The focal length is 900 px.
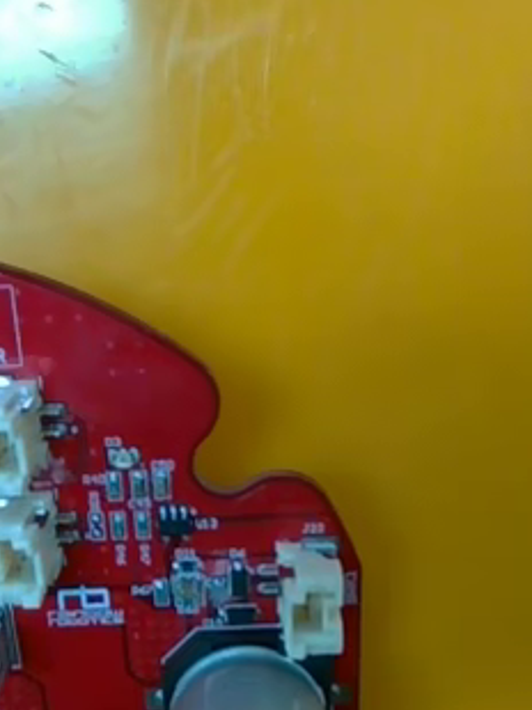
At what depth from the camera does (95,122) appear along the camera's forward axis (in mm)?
91

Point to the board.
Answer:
(24,608)

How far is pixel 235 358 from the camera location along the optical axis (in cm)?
9.4

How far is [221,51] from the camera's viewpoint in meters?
0.09

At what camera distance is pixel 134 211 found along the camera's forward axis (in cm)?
9.2

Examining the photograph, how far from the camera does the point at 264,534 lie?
0.278 feet

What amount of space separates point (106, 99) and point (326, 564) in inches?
1.95

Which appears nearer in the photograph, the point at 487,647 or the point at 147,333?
the point at 147,333

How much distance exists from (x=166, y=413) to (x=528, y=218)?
0.140 feet

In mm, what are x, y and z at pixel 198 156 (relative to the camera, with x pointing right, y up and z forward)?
(-7, 19, 91)

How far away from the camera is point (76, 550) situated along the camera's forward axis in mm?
84

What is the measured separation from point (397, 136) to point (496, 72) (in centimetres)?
1.1

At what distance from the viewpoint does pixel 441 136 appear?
0.303 ft

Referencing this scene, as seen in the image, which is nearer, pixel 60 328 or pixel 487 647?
pixel 60 328

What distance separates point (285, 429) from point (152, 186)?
1.11 inches

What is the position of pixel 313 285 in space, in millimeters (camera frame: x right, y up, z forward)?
(5, 7, 94)

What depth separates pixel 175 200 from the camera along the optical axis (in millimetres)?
92

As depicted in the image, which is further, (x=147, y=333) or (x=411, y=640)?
(x=411, y=640)
